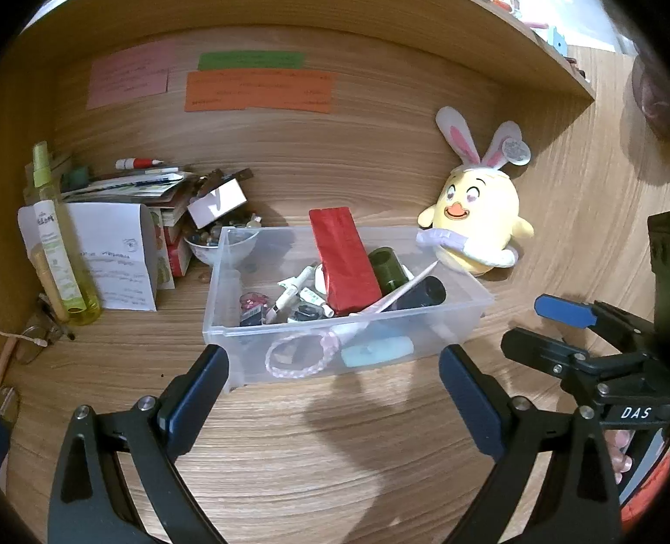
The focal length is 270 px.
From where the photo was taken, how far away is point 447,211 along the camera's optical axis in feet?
1.25

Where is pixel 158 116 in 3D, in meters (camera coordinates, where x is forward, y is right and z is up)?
(0.266, -0.249, 0.219)

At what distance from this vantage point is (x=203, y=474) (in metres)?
0.13

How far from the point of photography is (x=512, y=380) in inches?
9.07

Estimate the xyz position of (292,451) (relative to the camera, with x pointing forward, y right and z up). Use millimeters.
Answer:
(164, -32, -133)

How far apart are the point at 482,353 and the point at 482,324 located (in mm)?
54

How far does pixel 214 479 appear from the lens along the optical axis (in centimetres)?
13.1

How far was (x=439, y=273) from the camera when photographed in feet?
1.03

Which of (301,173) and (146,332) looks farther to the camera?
(301,173)

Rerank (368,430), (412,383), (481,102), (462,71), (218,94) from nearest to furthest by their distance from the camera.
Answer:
(368,430) → (412,383) → (218,94) → (462,71) → (481,102)

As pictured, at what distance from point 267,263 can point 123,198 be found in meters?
0.19

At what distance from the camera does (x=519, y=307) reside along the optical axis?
0.35 metres

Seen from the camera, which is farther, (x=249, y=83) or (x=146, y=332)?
(x=249, y=83)

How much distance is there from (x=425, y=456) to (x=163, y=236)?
0.34 meters

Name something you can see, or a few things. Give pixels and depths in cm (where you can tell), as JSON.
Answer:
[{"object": "spray bottle", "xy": [59, 249]}, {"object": "yellow chick plush", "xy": [478, 218], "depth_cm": 33.8}, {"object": "pink bracelet", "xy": [298, 359]}, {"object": "bowl", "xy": [213, 249]}, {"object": "red pouch", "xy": [343, 262], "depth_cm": 29.4}, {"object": "dark green jar", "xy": [389, 268], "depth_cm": 30.8}]

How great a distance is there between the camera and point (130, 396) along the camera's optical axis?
166 millimetres

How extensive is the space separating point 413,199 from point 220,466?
1.531 feet

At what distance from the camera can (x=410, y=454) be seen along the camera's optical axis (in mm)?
167
